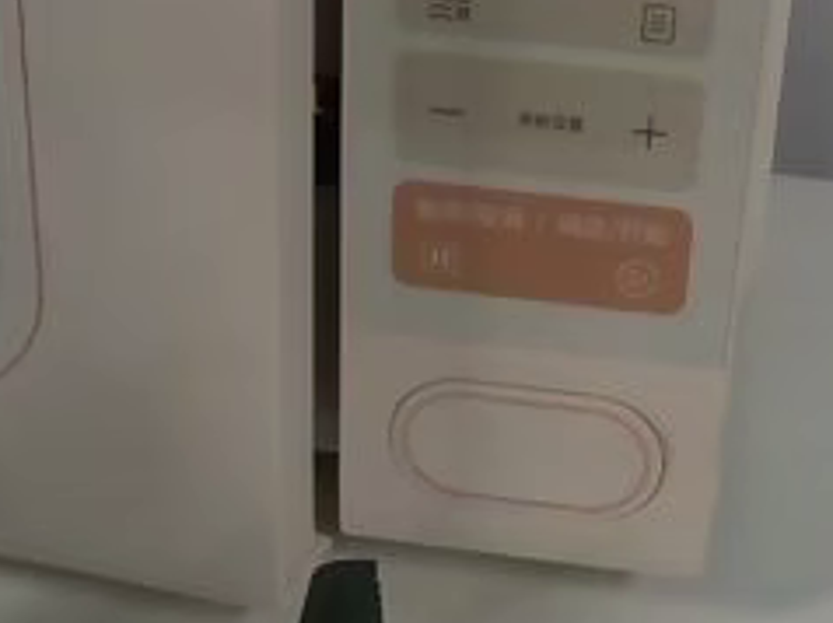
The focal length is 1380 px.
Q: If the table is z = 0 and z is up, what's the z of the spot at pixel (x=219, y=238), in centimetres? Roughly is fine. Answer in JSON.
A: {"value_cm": 9}
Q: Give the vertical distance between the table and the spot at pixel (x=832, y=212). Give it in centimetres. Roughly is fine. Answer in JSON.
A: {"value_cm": 0}
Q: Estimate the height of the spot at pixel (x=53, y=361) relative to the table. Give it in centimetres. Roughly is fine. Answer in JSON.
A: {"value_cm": 6}
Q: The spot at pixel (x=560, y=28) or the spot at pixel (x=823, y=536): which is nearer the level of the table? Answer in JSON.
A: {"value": "spot at pixel (x=823, y=536)"}
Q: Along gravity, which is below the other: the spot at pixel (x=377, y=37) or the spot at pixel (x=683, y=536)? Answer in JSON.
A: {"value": "spot at pixel (x=683, y=536)"}
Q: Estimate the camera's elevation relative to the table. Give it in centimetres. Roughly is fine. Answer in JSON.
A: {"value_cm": 21}
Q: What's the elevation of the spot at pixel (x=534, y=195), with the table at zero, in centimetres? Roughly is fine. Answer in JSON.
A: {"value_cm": 10}
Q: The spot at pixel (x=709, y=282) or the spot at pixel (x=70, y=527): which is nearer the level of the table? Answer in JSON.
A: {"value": "spot at pixel (x=70, y=527)"}
